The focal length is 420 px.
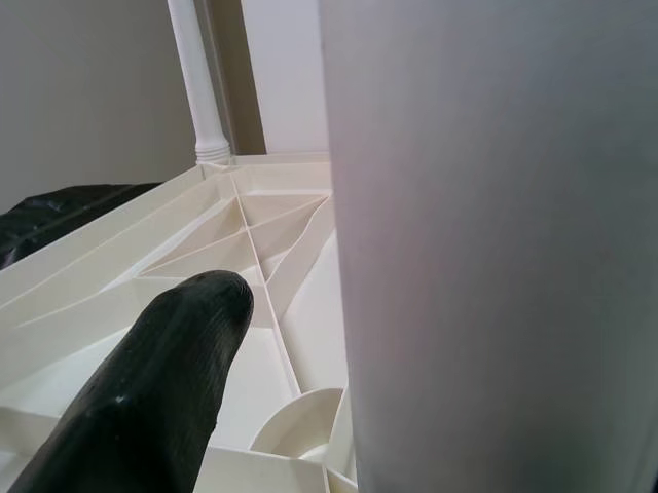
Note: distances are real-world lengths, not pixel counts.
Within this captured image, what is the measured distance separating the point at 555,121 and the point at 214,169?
621 mm

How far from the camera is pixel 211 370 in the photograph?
7.3 cm

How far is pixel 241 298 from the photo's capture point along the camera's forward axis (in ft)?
0.284

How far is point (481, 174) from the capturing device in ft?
0.165

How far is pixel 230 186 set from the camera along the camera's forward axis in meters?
0.633

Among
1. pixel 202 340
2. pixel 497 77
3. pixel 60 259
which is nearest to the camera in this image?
pixel 497 77

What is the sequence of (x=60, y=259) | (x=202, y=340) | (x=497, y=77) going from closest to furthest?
(x=497, y=77)
(x=202, y=340)
(x=60, y=259)

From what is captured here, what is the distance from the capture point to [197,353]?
0.070 metres

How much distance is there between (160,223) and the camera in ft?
1.671

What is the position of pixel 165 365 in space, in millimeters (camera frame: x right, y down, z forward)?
(-25, 19, 63)

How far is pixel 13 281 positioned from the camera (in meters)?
0.343

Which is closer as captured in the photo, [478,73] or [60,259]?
[478,73]

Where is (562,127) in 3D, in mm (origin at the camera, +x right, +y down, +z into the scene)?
(25, -12, 45)

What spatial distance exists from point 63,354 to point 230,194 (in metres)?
0.376

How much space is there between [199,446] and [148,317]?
24mm

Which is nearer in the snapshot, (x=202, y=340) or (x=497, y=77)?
(x=497, y=77)

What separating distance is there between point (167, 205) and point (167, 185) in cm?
3.4

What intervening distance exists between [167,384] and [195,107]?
0.611 meters

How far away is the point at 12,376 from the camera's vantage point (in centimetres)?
27.1

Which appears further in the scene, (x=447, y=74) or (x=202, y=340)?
(x=202, y=340)

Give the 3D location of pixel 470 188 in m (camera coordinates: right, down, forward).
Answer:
(0.017, -0.006, 0.051)

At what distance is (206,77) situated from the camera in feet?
1.975
